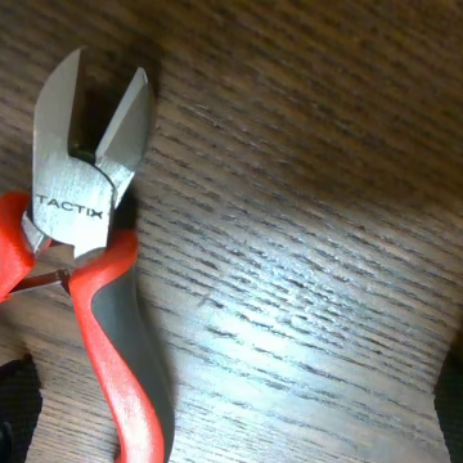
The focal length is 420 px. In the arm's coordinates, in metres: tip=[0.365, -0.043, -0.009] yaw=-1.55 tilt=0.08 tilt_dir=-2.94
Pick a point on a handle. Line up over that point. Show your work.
Handle: pixel (130, 374)
Spot straight below the gripper: (235, 374)
Gap right in the picture ≈ -0.020 m
Gap up in the picture ≈ 0.013 m
Picture right, in the arm's axes = (cos(yaw), sin(yaw)) = (cos(-1.55), sin(-1.55)) = (0.021, -1.000)
Picture up, in the arm's axes = (-sin(yaw), cos(yaw)) = (1.000, 0.021)
Move = gap right × picture right + gap up × picture up = -0.020 × (0.021, -1.000) + 0.013 × (1.000, 0.021) = (0.013, 0.020) m
New position = tip + move = (0.365, -0.043) + (0.013, 0.020) = (0.378, -0.023) m
Length of the move = √(0.013² + 0.020²) = 0.024 m
Lined up before the move (within 0.02 m)? 0.024 ≥ 0.02, so no
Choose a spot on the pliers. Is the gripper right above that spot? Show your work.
Pliers: pixel (81, 180)
Spot straight below the gripper: (235, 374)
Gap right in the picture ≈ -0.023 m
Gap up in the picture ≈ 0.052 m
Picture right, in the arm's axes = (cos(yaw), sin(yaw)) = (cos(-1.55), sin(-1.55)) = (0.021, -1.000)
Picture up, in the arm's axes = (-sin(yaw), cos(yaw)) = (1.000, 0.021)
Move = gap right × picture right + gap up × picture up = -0.023 × (0.021, -1.000) + 0.052 × (1.000, 0.021) = (0.052, 0.024) m
New position = tip + move = (0.365, -0.043) + (0.052, 0.024) = (0.417, -0.019) m
Length of the move = √(0.052² + 0.024²) = 0.057 m
Lined up (within 0.02 m)? 0.057 ≥ 0.02, so no
